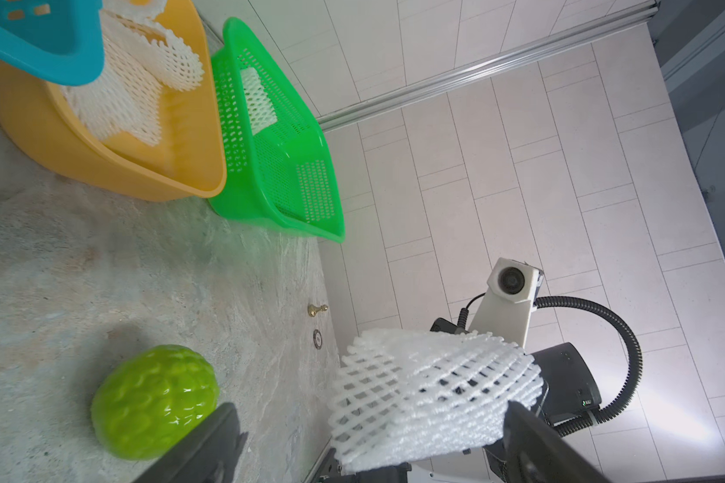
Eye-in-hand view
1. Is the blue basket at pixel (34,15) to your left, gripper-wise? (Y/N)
Y.
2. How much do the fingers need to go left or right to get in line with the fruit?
Probably 14.7 centimeters to the left.
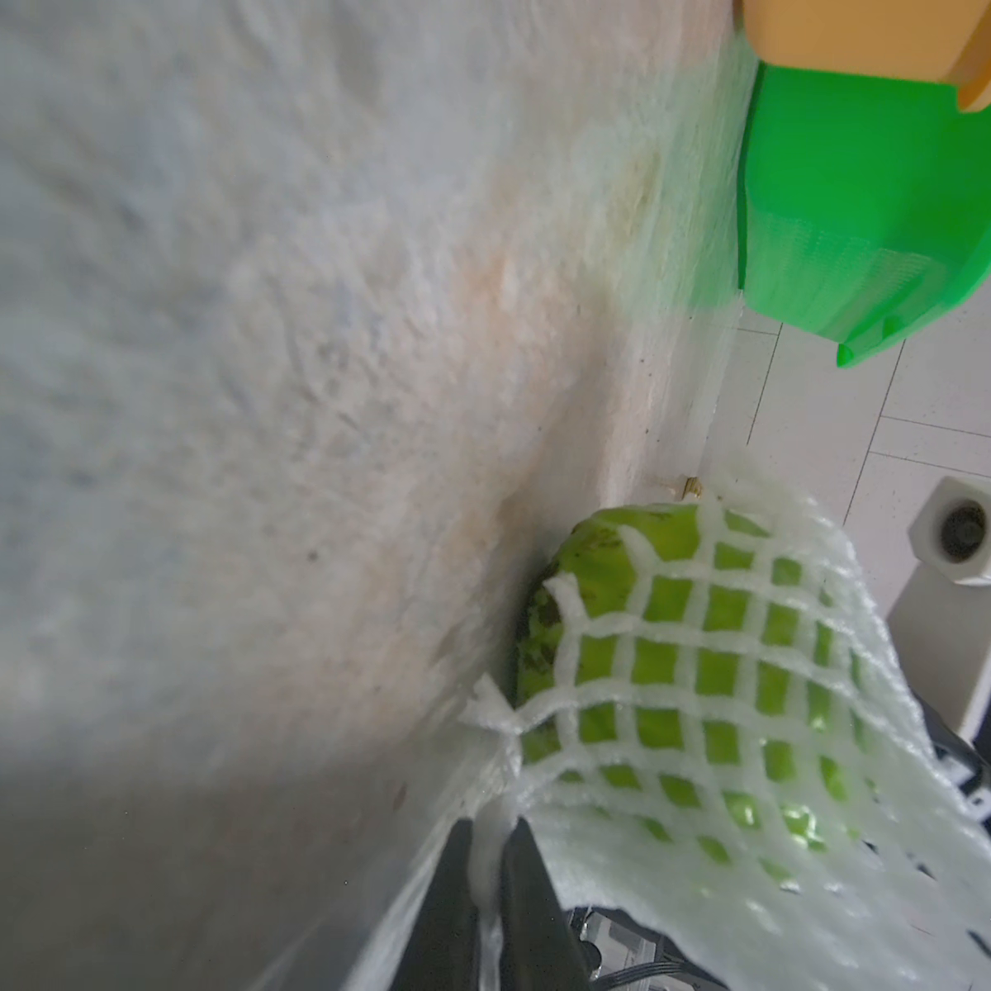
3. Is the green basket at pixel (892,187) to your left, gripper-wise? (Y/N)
N.
